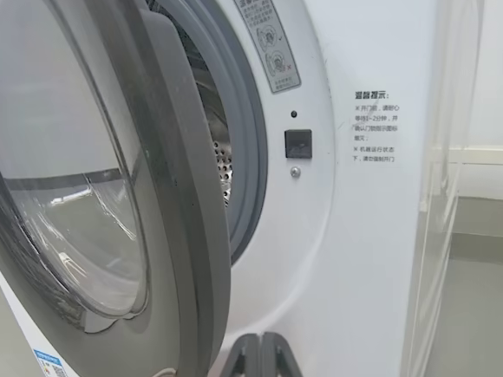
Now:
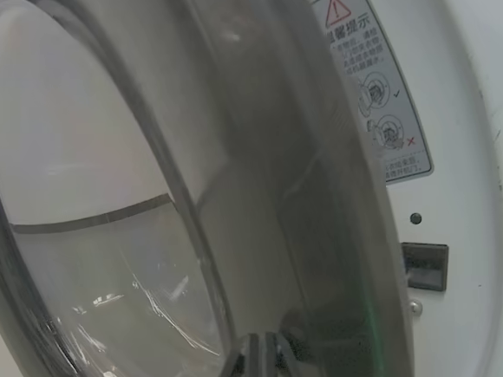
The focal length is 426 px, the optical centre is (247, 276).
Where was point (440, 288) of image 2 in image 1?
[309, 156]
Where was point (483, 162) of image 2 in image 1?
[322, 78]
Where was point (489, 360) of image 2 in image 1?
[333, 192]
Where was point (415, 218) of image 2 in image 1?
[293, 114]
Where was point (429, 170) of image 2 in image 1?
[299, 84]
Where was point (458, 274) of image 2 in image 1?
[317, 146]
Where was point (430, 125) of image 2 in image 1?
[298, 58]
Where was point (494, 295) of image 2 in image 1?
[333, 153]
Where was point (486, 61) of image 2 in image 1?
[320, 23]
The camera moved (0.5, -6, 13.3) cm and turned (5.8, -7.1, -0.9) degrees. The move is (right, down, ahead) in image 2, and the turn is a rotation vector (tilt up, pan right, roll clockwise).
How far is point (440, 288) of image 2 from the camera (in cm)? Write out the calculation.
Same point in image 1: (309, 156)
Lens distortion: small
With the camera's turn undone = (309, 156) rotated by (-5.8, 7.1, 0.9) degrees = (364, 200)
Shift in y = 200 - 288 = -88 px
Pixels from centre = 200 - 276 = -76 px
Depth = (focal length * move down - pixels from centre * move ahead) / shift = (426 * (-6) - (-76) * 13.3) / (-88) = (-2556 - (-1010.8)) / (-88) = -1545.2 / (-88) = 17.6 cm
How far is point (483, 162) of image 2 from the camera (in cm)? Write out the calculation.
Same point in image 1: (322, 78)
Lens distortion: small
With the camera's turn undone = (322, 78) rotated by (-5.8, 7.1, 0.9) degrees = (376, 125)
Shift in x = 376 - 483 = -107 px
Pixels from centre = 376 - 247 = 129 px
Depth = (focal length * move right - pixels from centre * move ahead) / shift = (426 * 0.5 - 129 * 13.3) / (-107) = (213 - 1715.7) / (-107) = -1502.7 / (-107) = 14.0 cm
